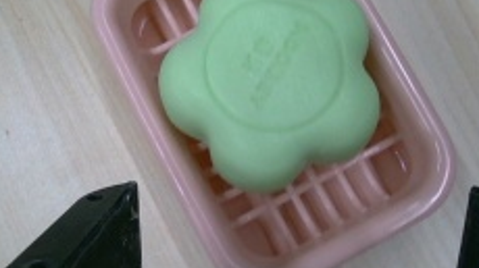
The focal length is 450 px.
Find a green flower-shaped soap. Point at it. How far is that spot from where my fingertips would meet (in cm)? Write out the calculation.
Where the fingertips would meet: at (291, 202), depth ~ 11.2 cm
Green flower-shaped soap: at (269, 73), depth ~ 12.6 cm
Forward = object depth - fingertip depth = 12.6 - 11.2 = 1.4 cm
Right of the fingertips ~ -0.5 cm
Down from the fingertips ~ -3.5 cm
Distance = sqrt(forward**2 + right**2 + down**2) = sqrt(1.4**2 + (-0.5)**2 + (-3.5)**2) = 3.8 cm
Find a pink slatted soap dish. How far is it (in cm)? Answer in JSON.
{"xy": [417, 177], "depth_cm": 14.7}
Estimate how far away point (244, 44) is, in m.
0.13
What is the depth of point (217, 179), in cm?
15.0
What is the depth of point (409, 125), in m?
0.15
